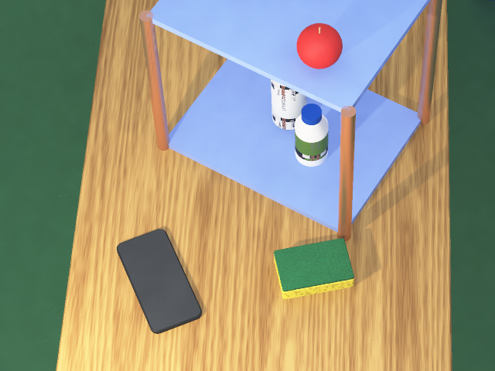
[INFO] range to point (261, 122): 2.47 m
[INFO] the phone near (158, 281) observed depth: 2.32 m
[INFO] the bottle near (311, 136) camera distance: 2.36 m
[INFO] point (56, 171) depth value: 3.56 m
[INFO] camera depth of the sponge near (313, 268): 2.30 m
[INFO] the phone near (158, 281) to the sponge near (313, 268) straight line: 0.22 m
